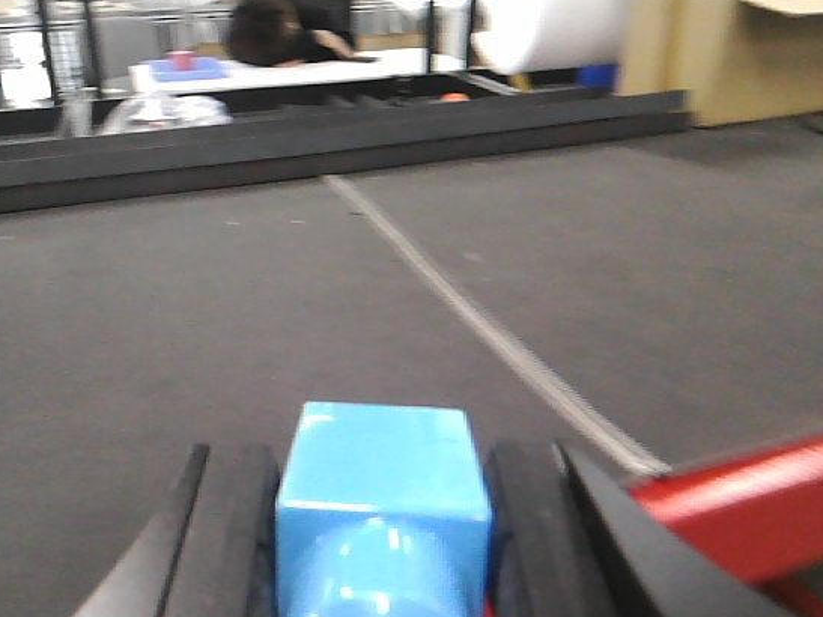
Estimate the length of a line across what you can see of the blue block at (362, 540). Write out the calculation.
Physical size ≈ 2.8 cm
Opposite edges: (277, 540), (487, 542)
Apparent size = √((487 - 277)² + (542 - 540)²) = 210 px
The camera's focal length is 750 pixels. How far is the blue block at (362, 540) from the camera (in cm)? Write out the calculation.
Depth = focal length × physical size / apparent size = 750 × 2.8 / 210 = 10.0 cm
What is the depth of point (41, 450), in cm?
61.0
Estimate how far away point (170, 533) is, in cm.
9.2
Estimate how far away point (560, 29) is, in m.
1.749
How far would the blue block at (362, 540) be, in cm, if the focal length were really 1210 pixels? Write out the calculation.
Depth = focal length × physical size / apparent size = 1210 × 2.8 / 210 = 16.1 cm
